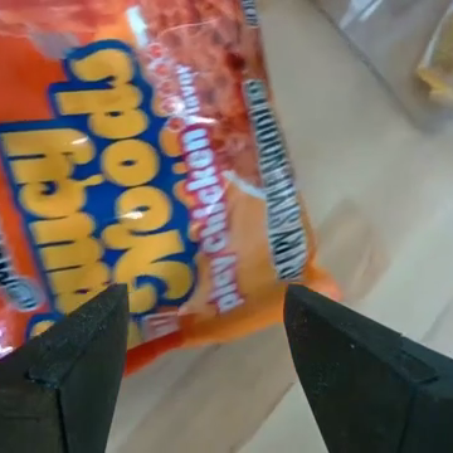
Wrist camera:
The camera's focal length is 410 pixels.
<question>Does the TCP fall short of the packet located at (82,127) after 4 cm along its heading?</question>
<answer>no</answer>
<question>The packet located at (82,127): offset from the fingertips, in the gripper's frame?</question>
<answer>left by 3.4 cm, up by 4.4 cm, forward by 1.6 cm</answer>
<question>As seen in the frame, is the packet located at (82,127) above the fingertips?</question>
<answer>yes</answer>
